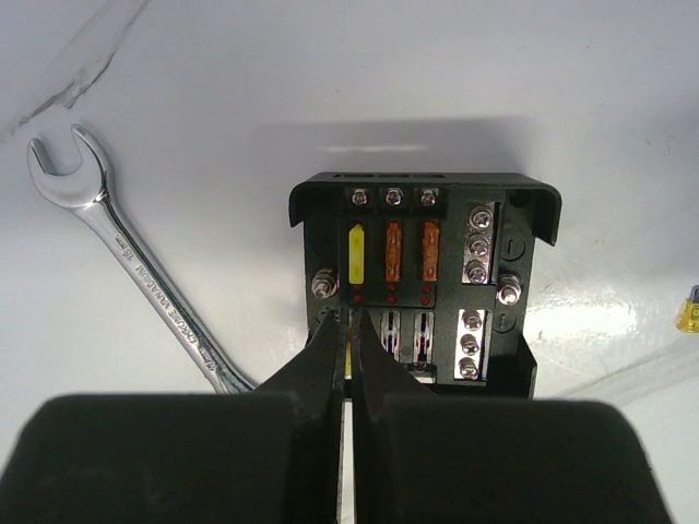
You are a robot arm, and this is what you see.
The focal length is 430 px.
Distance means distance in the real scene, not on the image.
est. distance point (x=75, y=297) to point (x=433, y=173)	176 millimeters.
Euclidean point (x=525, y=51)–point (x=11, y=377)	286 millimeters.
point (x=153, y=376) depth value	213 millimeters.
